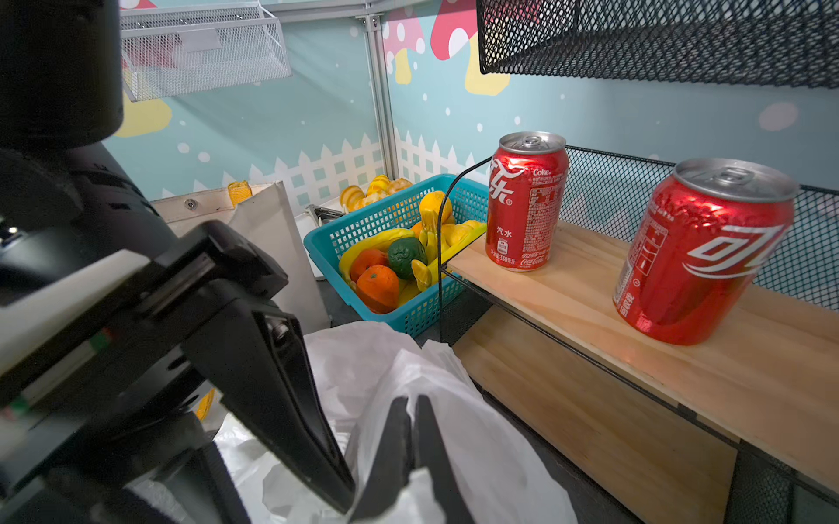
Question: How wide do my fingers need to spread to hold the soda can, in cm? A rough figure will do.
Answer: 6

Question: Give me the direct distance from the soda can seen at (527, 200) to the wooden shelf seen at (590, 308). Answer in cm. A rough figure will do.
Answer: 10

